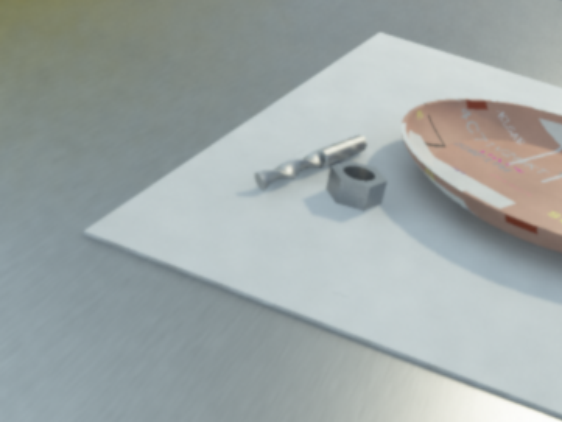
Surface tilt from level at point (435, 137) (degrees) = 33
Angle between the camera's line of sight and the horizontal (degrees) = 27
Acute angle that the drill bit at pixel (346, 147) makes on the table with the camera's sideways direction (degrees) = 52
